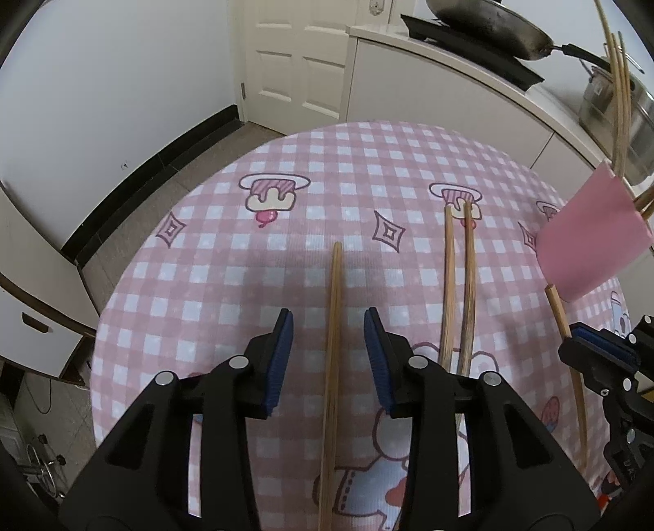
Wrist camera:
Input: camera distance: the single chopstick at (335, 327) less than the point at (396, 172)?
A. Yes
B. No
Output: A. Yes
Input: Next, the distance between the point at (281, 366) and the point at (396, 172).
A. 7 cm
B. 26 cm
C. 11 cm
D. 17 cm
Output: D. 17 cm
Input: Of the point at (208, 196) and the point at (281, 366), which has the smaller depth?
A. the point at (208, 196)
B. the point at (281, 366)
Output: B. the point at (281, 366)
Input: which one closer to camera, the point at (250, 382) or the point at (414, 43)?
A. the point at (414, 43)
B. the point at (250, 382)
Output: B. the point at (250, 382)
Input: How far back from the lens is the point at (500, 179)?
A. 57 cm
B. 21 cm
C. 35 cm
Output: B. 21 cm
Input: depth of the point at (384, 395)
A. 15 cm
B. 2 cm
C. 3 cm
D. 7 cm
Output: D. 7 cm
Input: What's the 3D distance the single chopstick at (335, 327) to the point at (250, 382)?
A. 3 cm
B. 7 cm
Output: B. 7 cm
